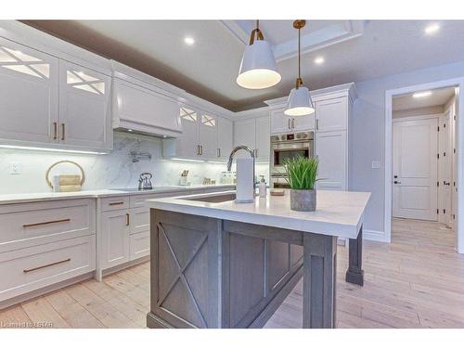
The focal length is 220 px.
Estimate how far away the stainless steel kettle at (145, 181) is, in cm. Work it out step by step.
Edge pixels: (145, 172), (145, 189)
True size ≈ 25.4 cm
Apparent size = 189 − 172 = 17 px
Distance from the camera = focal length × true size ÷ apparent size = 220 × 25.4 ÷ 17 = 328.7 cm
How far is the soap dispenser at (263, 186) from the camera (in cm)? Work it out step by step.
Edge pixels: (262, 175), (262, 197)
True size ≈ 17.4 cm
Apparent size = 197 − 175 = 22 px
Distance from the camera = focal length × true size ÷ apparent size = 220 × 17.4 ÷ 22 = 174.0 cm
